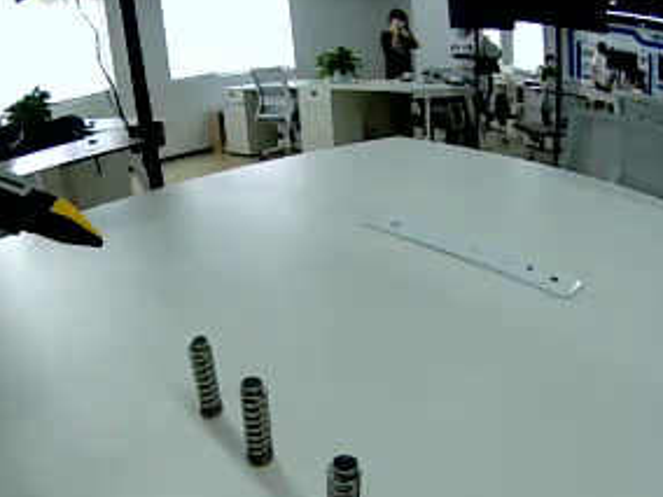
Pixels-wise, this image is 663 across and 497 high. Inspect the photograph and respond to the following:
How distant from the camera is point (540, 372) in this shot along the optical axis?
13.91 inches

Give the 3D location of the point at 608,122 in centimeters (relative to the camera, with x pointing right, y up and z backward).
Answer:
(62.6, 30.1, -96.4)

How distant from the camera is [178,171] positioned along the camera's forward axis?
4481 millimetres

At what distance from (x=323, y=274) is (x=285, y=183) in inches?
16.21

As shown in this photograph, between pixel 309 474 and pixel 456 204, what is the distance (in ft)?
1.873

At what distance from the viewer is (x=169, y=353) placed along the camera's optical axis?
38.4 cm

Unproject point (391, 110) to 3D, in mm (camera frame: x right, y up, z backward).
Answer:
(556, 1240, -4312)

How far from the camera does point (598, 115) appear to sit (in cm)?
98.5

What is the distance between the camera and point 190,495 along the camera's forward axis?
246mm

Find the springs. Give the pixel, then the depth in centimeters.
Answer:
(257, 421), 25.7 centimeters

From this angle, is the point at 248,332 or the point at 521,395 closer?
the point at 521,395

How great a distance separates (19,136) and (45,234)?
2068mm

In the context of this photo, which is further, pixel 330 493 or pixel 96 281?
pixel 96 281

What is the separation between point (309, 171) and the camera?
97.3 centimetres

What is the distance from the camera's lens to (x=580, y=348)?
0.383 m

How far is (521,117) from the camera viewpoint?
4.278 m

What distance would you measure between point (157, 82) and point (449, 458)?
507.0cm

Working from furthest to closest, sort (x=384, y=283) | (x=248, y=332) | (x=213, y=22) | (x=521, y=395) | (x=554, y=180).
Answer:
(x=213, y=22)
(x=554, y=180)
(x=384, y=283)
(x=248, y=332)
(x=521, y=395)
